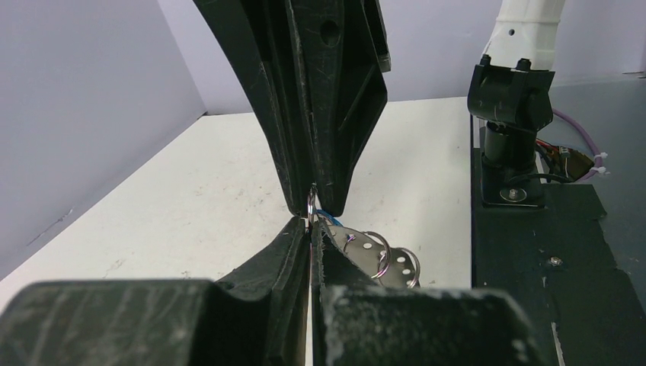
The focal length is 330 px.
The 3D distance between the point at <556, 157> and the point at <161, 200> comes to 66.4 cm.
Between the point at <510, 198> and the point at <213, 60>, the one that comes first in depth is the point at <510, 198>.
The real-world distance between the point at <190, 270> and the point at <519, 186> is approximately 45.7 cm.
As far as I can tell, the point at <556, 157> is 47.2 cm from the camera.
The z-distance from the camera to the point at <161, 200> is 62.2 cm.
The Euclidean distance from the point at <112, 277> to the point at <213, 60> measures 63.6 cm.
The scene depth at the point at <190, 270> is 45.4 cm.
